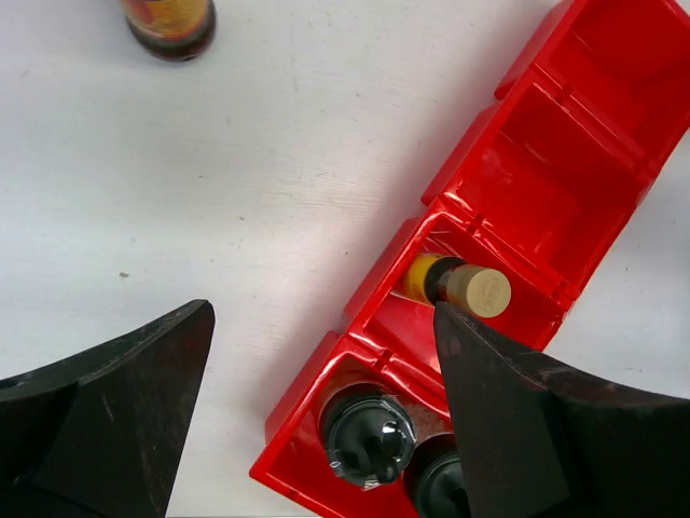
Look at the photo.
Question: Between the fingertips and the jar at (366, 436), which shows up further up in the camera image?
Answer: The fingertips are further up in the camera image.

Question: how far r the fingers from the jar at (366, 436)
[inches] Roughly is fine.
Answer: 6 in from the fingertips.

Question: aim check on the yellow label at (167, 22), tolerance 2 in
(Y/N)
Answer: N

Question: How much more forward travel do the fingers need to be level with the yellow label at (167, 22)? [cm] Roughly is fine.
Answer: 21 cm or so.

